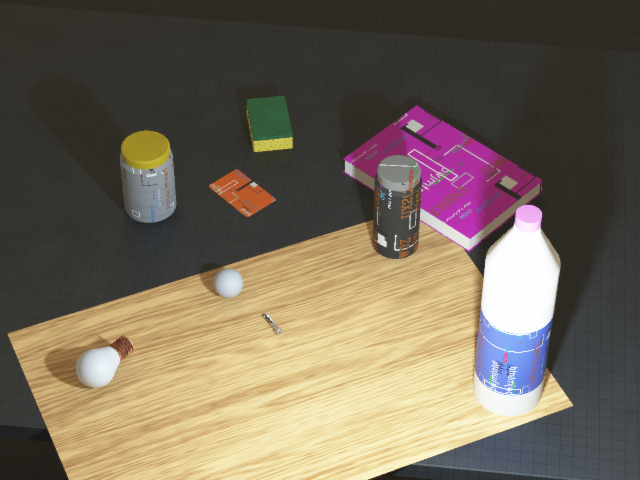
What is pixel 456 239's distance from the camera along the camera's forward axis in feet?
7.88

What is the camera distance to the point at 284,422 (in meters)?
2.18

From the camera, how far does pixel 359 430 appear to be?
217.5 cm

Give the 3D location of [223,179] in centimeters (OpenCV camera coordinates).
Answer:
(-13.8, -8.6, 249.4)

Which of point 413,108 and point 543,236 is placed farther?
point 413,108

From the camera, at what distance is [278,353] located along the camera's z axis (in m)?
2.26

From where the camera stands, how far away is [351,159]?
2488 mm

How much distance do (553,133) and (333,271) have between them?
430 millimetres

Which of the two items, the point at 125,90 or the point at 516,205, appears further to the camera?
the point at 125,90

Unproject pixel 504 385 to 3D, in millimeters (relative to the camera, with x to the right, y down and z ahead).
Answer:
(227, 179, 2152)

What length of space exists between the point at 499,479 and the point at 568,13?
1.92 m

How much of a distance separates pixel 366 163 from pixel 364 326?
0.29 m

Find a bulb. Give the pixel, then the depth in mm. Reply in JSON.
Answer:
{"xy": [102, 362], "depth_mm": 2192}

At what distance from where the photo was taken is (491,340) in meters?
2.11

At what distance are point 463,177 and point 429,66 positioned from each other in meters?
0.28

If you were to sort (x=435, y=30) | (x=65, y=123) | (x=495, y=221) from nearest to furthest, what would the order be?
1. (x=495, y=221)
2. (x=65, y=123)
3. (x=435, y=30)

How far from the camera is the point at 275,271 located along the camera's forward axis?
93.19 inches

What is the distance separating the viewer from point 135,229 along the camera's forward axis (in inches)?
95.41
